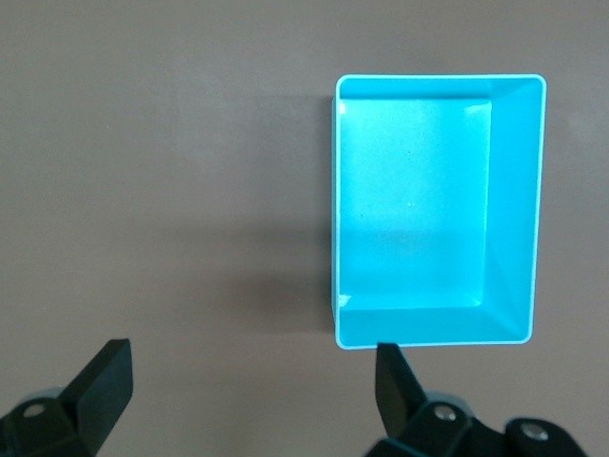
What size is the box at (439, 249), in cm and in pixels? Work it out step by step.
Actual size ≈ 32.1 cm
Edges: (439, 76), (439, 345)
Apparent size = 345 - 76 = 269 px
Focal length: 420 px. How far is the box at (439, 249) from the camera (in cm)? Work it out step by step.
Depth = focal length × actual size / apparent size = 420 × 32.1 / 269 = 50.1 cm
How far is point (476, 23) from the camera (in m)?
0.560
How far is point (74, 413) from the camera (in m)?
0.113
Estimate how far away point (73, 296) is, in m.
0.581
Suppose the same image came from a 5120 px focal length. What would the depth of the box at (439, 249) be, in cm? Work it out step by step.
Depth = focal length × actual size / apparent size = 5120 × 32.1 / 269 = 611.0 cm
